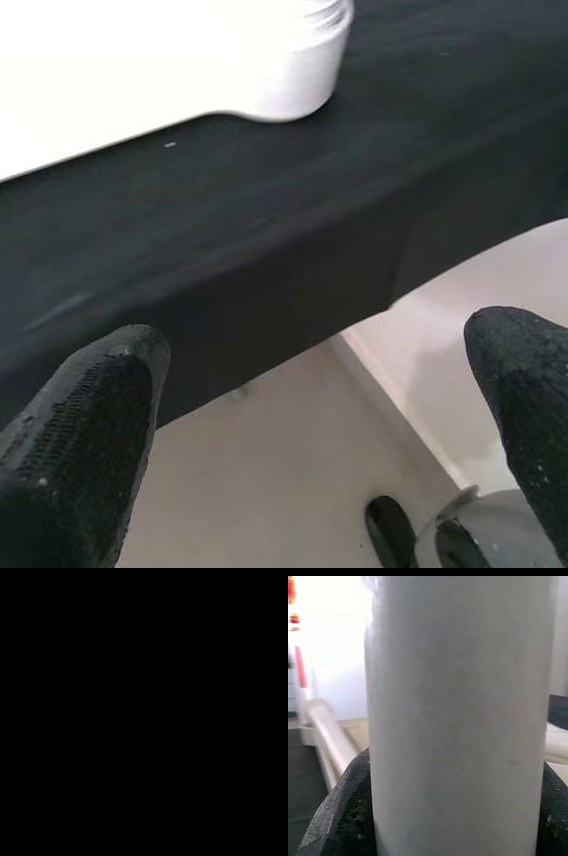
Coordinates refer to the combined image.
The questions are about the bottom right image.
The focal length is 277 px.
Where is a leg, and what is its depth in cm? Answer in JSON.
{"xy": [458, 695], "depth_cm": 5.3}
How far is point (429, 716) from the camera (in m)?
0.05
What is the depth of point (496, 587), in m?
0.05
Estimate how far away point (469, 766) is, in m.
0.05
